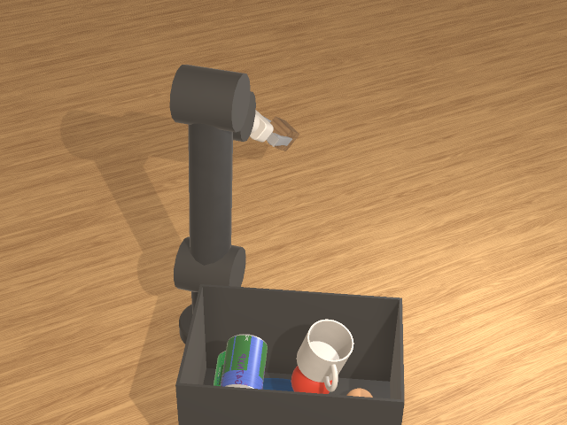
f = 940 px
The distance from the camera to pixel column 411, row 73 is 9.7ft.
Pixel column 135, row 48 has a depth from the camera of 10.0ft.
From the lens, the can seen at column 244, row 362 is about 5.4ft away.
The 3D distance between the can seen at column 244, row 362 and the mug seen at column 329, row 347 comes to 0.6ft.
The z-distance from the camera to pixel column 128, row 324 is 6.6ft.
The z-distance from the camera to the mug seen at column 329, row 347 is 5.7ft.
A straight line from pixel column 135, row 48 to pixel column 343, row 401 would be 6.0ft long.
